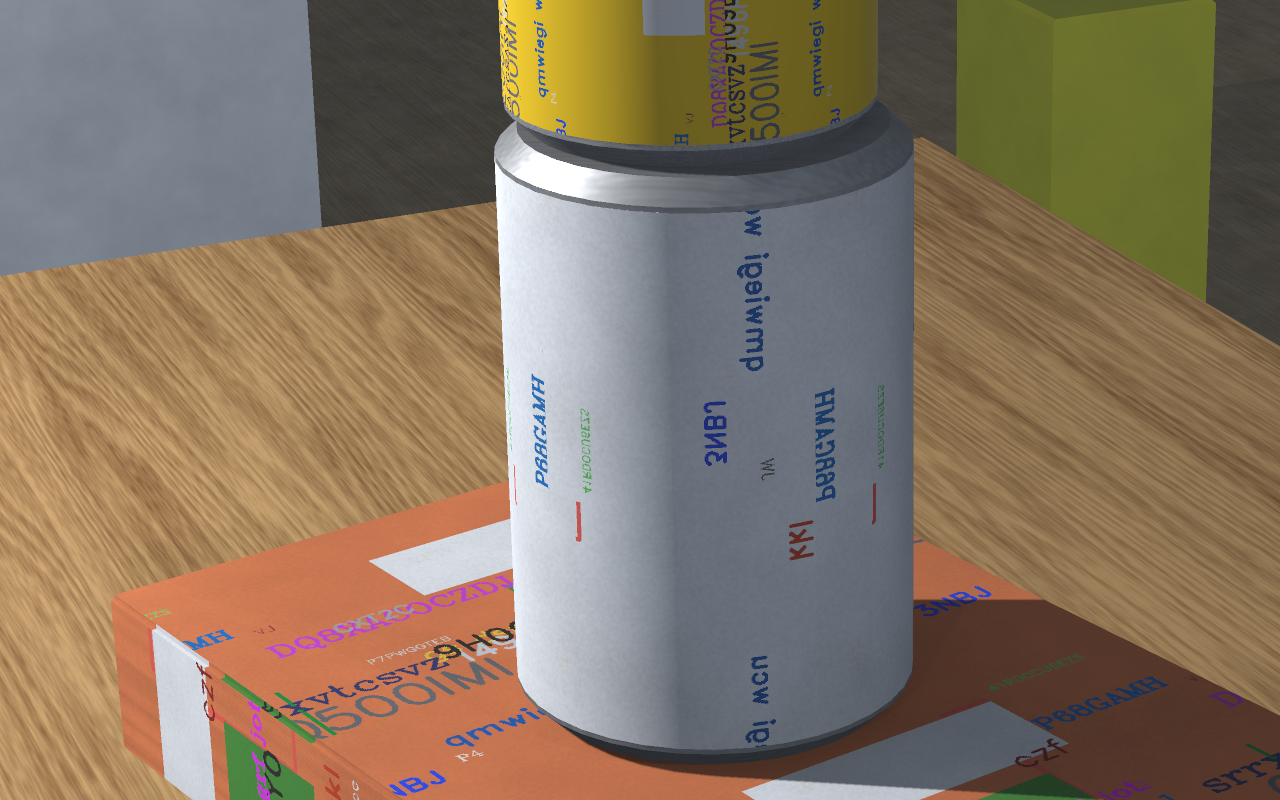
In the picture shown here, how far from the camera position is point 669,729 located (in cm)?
61.2

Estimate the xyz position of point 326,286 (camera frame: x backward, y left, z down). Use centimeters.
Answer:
(-96.6, 8.8, -3.2)

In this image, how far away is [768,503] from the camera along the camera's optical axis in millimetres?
596

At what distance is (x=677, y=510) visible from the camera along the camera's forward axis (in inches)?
23.46

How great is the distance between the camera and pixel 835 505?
60.2cm

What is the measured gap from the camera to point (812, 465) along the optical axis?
1.958 feet

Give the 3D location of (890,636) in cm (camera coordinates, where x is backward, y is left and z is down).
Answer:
(-62.3, -4.5, 4.3)

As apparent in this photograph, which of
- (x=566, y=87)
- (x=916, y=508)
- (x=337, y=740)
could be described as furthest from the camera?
(x=916, y=508)

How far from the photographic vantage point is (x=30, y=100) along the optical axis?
2157 millimetres

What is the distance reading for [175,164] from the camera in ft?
7.240

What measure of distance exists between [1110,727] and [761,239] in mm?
119

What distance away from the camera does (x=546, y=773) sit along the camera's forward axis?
616 mm

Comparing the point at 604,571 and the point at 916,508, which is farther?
the point at 916,508

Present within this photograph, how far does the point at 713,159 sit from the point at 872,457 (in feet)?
0.206

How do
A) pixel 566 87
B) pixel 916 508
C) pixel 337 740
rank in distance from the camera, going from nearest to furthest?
pixel 566 87, pixel 337 740, pixel 916 508

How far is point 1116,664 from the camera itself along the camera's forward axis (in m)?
0.651

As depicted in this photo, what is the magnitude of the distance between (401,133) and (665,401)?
322.5cm

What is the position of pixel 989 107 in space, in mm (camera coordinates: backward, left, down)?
(-2829, -286, -240)

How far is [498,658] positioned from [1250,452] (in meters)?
0.249

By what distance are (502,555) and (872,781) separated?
0.124 meters

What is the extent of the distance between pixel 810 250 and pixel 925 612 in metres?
0.117

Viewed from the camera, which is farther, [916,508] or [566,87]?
[916,508]
